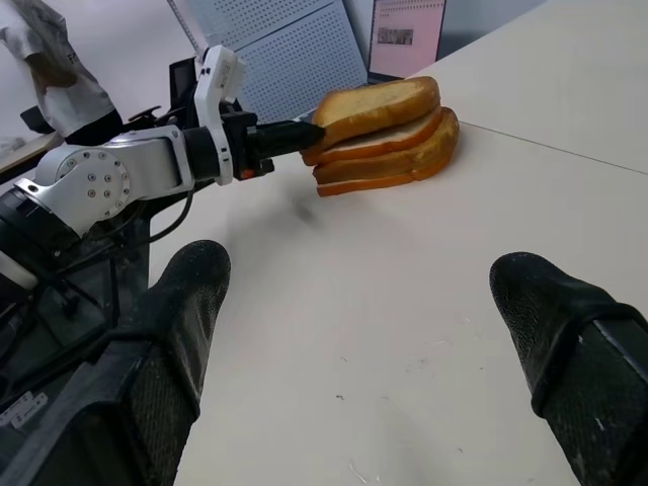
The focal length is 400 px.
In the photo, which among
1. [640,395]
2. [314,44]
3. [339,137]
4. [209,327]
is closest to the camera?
[640,395]

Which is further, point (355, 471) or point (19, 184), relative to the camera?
point (19, 184)

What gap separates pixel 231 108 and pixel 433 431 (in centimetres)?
33.2

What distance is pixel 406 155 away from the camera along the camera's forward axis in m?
0.386

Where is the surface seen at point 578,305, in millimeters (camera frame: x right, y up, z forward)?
(47, -11, 71)

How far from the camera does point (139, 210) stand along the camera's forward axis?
0.400 meters

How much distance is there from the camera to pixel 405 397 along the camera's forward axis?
22.1 centimetres

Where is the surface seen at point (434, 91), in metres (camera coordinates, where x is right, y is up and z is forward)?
(0.118, 0.154, 0.403)

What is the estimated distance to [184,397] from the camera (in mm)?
75

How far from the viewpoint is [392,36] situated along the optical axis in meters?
1.053

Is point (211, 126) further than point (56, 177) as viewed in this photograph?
Yes

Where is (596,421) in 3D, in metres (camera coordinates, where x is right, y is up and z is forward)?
(0.045, -0.029, 0.064)

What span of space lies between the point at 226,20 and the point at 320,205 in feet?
3.682

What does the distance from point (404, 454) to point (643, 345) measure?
0.163 meters

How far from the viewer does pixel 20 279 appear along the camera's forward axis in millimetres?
287

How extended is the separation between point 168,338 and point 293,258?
1.012 ft

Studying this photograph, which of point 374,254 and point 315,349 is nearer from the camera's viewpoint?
point 315,349

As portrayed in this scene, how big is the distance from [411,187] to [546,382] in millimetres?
328

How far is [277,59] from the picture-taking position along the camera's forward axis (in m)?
1.378

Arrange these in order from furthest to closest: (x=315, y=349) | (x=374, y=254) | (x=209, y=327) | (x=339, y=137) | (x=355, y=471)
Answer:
(x=339, y=137), (x=374, y=254), (x=315, y=349), (x=355, y=471), (x=209, y=327)

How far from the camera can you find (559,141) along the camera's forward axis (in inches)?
13.85

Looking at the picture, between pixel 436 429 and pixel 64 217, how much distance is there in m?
0.295

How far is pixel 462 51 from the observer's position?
653 mm
